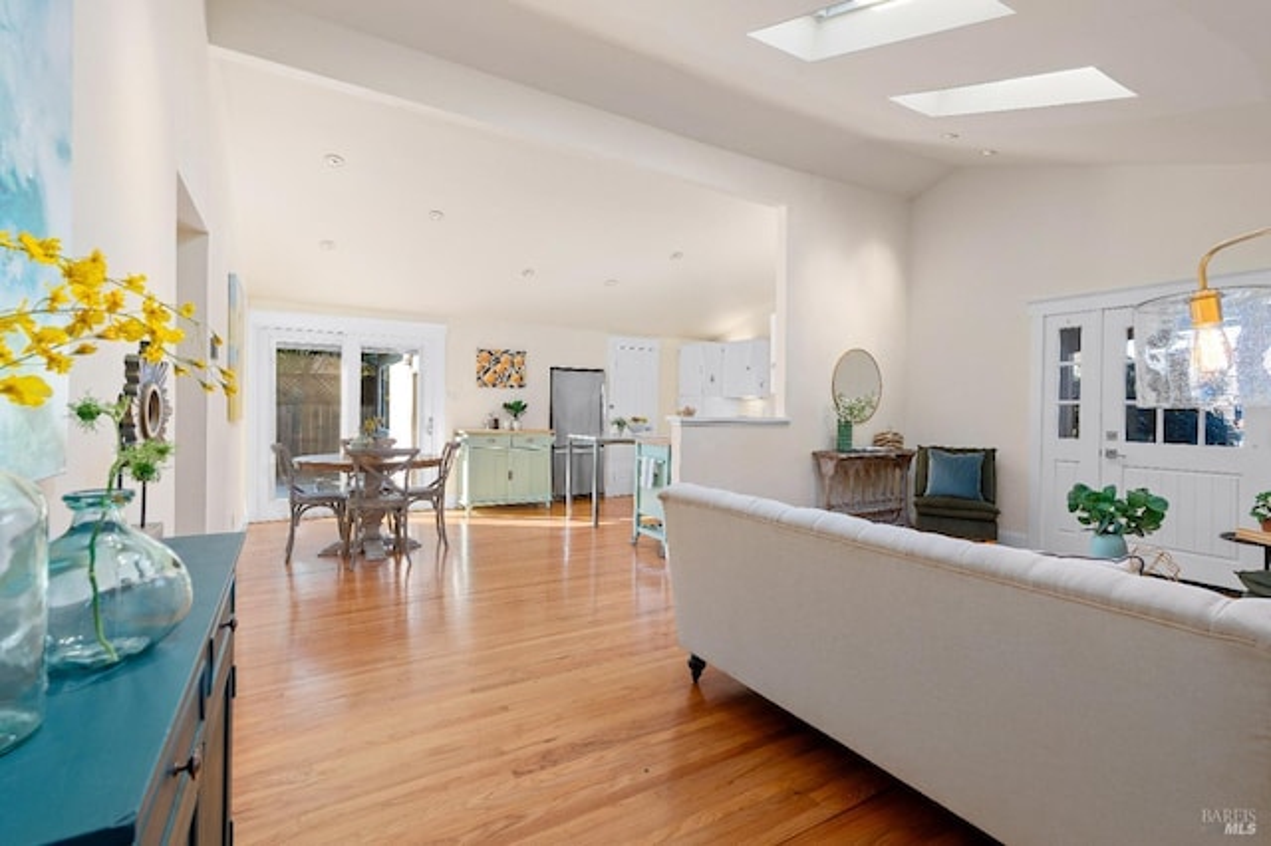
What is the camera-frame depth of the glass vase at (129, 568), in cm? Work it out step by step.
Edge pixels: (106, 489), (106, 667)
Physical span parallel to the image plane ≈ 23.6 cm
Span in the image = 667 − 489 = 178 px
Focal length ≈ 670 px
Distance = focal length × physical span ÷ span in the image = 670 × 23.6 ÷ 178 = 88.8 cm
